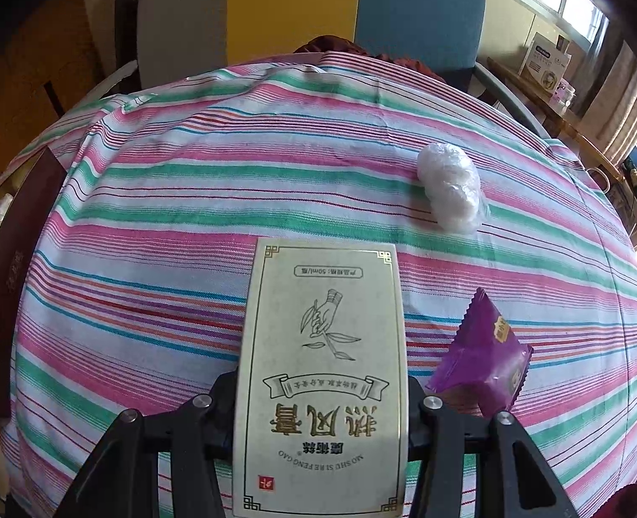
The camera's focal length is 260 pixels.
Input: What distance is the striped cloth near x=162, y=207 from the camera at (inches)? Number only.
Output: 6.2
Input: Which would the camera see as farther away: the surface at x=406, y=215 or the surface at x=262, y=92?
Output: surface at x=262, y=92
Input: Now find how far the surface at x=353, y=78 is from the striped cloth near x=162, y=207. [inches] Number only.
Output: 9.0
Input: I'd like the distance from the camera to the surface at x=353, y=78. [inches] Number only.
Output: 9.1
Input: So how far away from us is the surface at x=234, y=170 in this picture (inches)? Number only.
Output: 6.9
